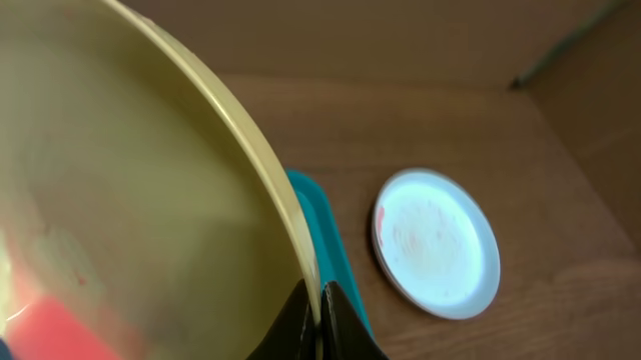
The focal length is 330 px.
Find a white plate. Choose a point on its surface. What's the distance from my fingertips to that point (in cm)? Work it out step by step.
Where the fingertips would meet: at (316, 297), depth: about 9.5 cm
White plate: at (435, 241), depth: about 41.3 cm
Ahead = object depth - fingertip depth = 41.3 - 9.5 = 31.8 cm
Right of the fingertips: about 15.0 cm
Down from the fingertips: about 4.5 cm
Straight-line distance = sqrt(ahead^2 + right^2 + down^2) = sqrt(31.8^2 + 15.0^2 + 4.5^2) = 35.4 cm
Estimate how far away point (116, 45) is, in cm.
8.7
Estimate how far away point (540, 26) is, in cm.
53.7
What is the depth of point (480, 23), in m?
0.49
